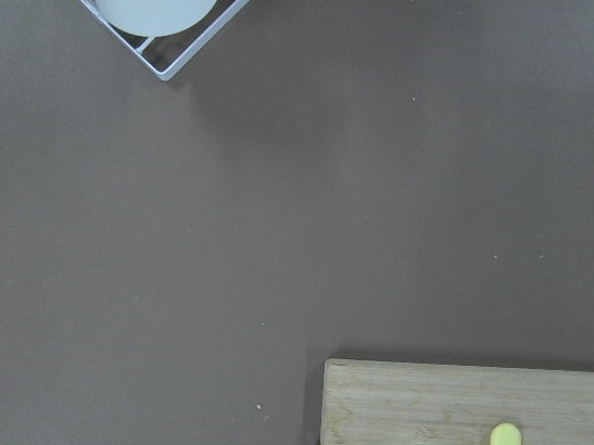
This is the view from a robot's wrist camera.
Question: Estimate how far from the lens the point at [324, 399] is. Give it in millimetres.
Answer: Approx. 355 mm

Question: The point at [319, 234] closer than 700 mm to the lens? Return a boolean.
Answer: True

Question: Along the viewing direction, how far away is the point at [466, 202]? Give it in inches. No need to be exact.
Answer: Approx. 15 in

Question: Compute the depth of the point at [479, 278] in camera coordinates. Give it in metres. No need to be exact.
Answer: Approx. 0.38 m

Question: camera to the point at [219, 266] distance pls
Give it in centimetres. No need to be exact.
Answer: Approx. 37 cm

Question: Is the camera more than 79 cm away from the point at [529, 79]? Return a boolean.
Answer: False

